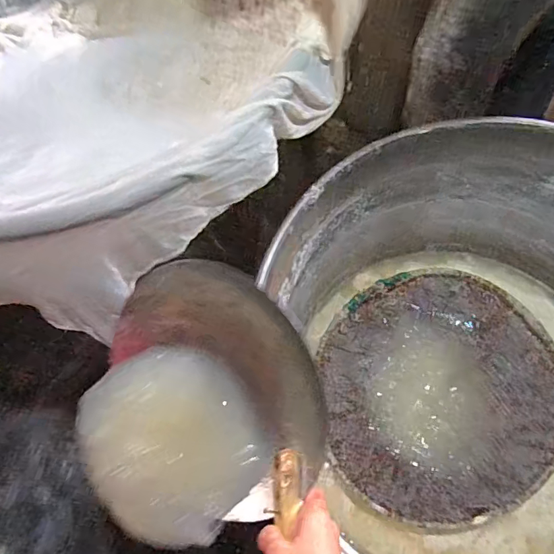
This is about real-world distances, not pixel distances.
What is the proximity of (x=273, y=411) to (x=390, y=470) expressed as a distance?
56.5 centimetres

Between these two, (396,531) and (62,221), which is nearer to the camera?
(62,221)

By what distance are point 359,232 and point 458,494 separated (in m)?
0.590

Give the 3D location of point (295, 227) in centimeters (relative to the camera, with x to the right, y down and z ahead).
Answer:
(3.3, -7.7, 75.6)

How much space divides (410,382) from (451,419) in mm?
120

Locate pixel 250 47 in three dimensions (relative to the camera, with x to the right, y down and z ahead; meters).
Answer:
(-0.041, -0.385, 0.828)

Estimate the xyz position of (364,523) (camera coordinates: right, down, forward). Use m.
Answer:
(0.184, 0.517, 0.924)

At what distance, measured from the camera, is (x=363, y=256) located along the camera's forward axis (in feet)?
3.697

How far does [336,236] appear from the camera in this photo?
3.093ft

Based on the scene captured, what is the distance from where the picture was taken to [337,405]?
40.58 inches

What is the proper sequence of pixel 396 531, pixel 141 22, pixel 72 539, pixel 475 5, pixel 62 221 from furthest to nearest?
pixel 72 539 → pixel 141 22 → pixel 396 531 → pixel 475 5 → pixel 62 221

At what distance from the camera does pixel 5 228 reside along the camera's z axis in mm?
620

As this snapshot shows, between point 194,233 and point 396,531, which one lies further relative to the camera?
point 396,531

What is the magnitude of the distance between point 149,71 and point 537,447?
3.556 feet

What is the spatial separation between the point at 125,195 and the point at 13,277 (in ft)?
0.696

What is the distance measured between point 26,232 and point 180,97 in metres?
0.393

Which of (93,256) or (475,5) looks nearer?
(93,256)

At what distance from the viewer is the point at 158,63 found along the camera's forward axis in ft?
3.106

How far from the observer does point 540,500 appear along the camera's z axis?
87.8cm

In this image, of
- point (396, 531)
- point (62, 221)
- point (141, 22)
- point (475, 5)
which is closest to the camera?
point (62, 221)

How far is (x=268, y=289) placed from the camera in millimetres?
761

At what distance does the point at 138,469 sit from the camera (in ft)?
1.834

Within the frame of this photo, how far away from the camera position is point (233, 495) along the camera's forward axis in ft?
1.728
